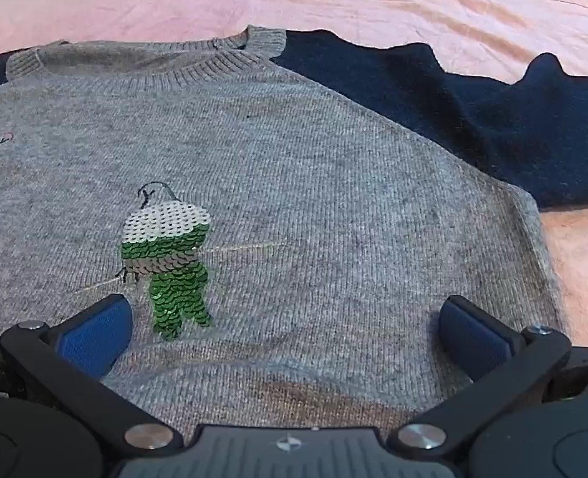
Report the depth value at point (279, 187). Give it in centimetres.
I'd estimate 18.6 centimetres.
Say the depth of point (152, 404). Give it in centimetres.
Approximately 10.9 centimetres.
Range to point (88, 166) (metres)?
I'd say 0.197 metres.
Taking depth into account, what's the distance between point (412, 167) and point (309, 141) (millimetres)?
Just about 49 millimetres.
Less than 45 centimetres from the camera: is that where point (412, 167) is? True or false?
True
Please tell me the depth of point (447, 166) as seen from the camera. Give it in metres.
Point (447, 166) sits about 0.192 metres away.
